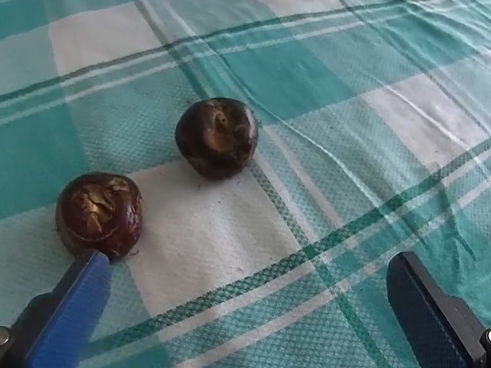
How wide is the dark brown round fruit located at (214, 135), so I know how far to open the claw? Round it.
Just about 0.04 m.
camera to the dark brown round fruit located at (214, 135) distance pls
Round it.
About 0.19 m.
